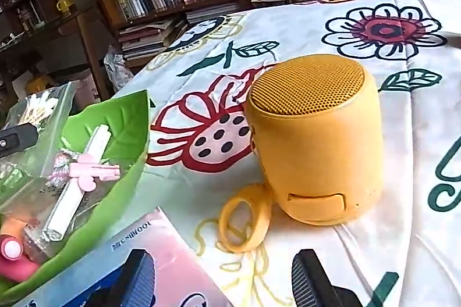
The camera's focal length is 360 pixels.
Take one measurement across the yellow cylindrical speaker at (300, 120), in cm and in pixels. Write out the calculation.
Physical size ≈ 9.2 cm
Opposite edges: (300, 56), (300, 222)
Apparent size = 222 − 56 = 166 px
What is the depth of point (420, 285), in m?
0.155
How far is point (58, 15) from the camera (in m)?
2.024
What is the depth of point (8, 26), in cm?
236.4
